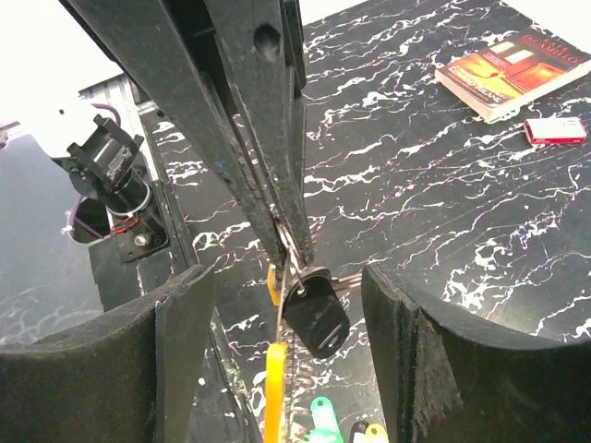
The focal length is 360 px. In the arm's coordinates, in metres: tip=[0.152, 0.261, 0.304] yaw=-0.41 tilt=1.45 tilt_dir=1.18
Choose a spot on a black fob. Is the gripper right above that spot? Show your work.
Black fob: pixel (316, 318)
Going straight down, the gripper lands at: (276, 265)
Offset right in the picture: about 0.016 m
Offset up in the picture: about -0.024 m
Picture right, in the arm's axes = (cos(yaw), sin(yaw)) = (cos(-0.41), sin(-0.41)) = (0.917, -0.399)
Picture up, in the arm's axes = (-sin(yaw), cos(yaw)) = (0.399, 0.917)
Move = offset right * picture right + offset up * picture up = 0.016 * (0.917, -0.399) + (-0.024) * (0.399, 0.917) = (0.005, -0.028) m
Target = tip + move = (0.152, 0.261) + (0.005, -0.028) = (0.157, 0.233) m
Distance to move = sqrt(0.005^2 + (-0.028)^2) = 0.028 m
Lined up (within 0.02 m)? 0.028 >= 0.02, so no
